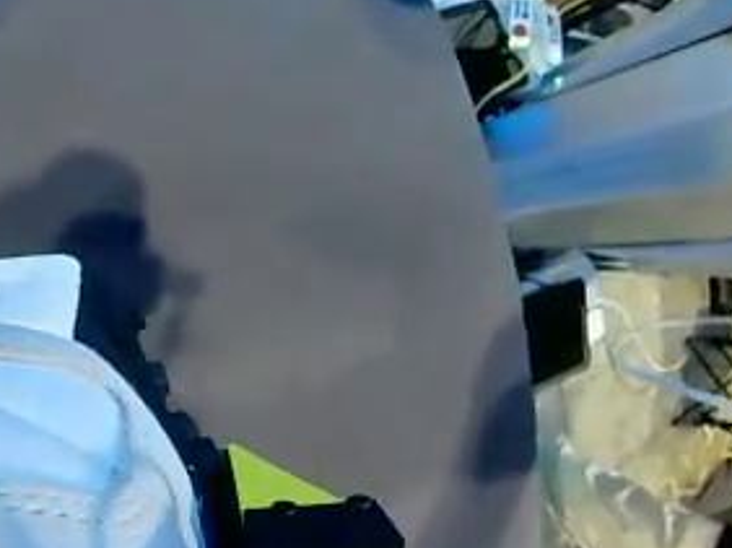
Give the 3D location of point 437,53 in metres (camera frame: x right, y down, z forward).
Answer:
(0.071, -0.184, 0.447)

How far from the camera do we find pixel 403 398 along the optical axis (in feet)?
1.417

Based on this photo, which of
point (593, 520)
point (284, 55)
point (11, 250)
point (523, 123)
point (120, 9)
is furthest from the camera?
point (593, 520)

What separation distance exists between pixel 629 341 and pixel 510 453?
1528 millimetres

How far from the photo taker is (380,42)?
0.421 metres

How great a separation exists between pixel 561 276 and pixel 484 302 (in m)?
0.716

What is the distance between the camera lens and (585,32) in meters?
1.205

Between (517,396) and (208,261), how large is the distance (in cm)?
30.8

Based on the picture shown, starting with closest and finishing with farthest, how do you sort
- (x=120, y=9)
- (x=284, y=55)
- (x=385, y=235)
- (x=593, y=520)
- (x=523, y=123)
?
(x=120, y=9)
(x=284, y=55)
(x=385, y=235)
(x=523, y=123)
(x=593, y=520)

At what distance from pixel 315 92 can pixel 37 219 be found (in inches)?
8.68

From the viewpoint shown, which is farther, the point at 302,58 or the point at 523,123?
the point at 523,123

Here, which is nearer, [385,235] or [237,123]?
[237,123]

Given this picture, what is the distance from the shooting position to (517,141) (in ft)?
2.725

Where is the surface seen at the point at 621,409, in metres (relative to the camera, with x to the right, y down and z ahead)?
(0.948, 0.470, 1.780)

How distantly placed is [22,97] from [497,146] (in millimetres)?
737

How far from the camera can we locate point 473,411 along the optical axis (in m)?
0.466

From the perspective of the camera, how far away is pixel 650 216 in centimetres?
65.5

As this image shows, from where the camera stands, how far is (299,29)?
0.389m

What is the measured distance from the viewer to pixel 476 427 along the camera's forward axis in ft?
1.537

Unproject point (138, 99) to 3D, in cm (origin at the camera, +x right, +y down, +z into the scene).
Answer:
(-14.9, -11.9, 33.4)

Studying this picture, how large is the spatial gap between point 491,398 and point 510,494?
0.355 ft

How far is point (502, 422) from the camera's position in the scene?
0.483 metres
